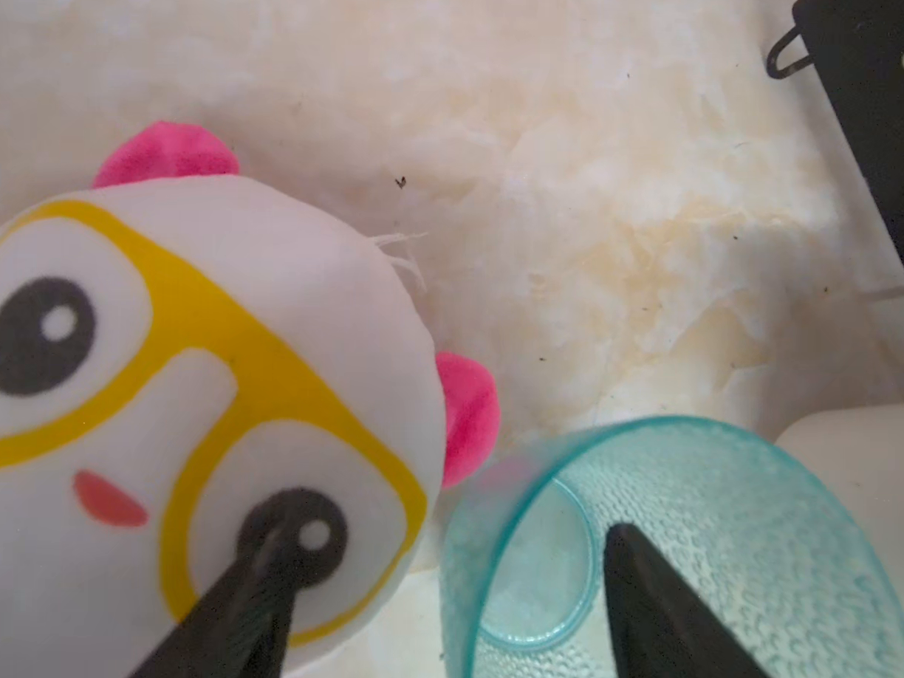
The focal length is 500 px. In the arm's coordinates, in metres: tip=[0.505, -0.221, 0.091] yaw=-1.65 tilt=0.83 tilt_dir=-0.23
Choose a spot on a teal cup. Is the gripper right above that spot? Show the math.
Teal cup: pixel (736, 513)
Going straight down, the gripper lands at: (447, 551)
Offset right in the picture ≈ 0.063 m
Offset up in the picture ≈ 0.006 m
Picture right, in the arm's axes = (cos(yaw), sin(yaw)) = (cos(-1.65), sin(-1.65)) = (-0.079, -0.997)
Picture up, in the arm's axes = (-sin(yaw), cos(yaw)) = (0.997, -0.079)
Move = offset right × picture right + offset up × picture up = 0.063 × (-0.079, -0.997) + 0.006 × (0.997, -0.079) = (0.001, -0.063) m
Target = tip + move = (0.505, -0.221) + (0.001, -0.063) = (0.506, -0.284) m
Distance to move = √(0.001² + (-0.063)²) = 0.063 m
Lined up (within 0.02 m)? 0.063 ≥ 0.02, so no
